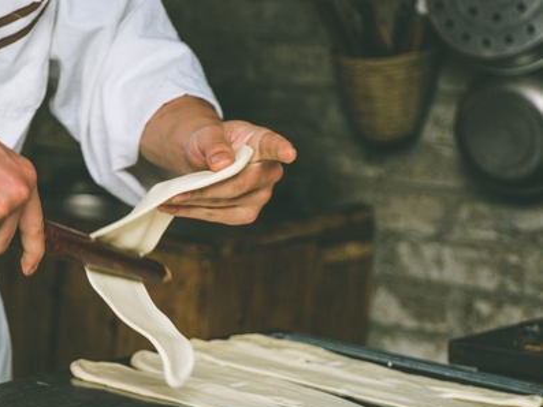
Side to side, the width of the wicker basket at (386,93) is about 14 cm.
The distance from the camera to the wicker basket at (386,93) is 226 cm.
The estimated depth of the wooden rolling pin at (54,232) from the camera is 136 cm.
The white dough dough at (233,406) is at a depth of 143 cm.
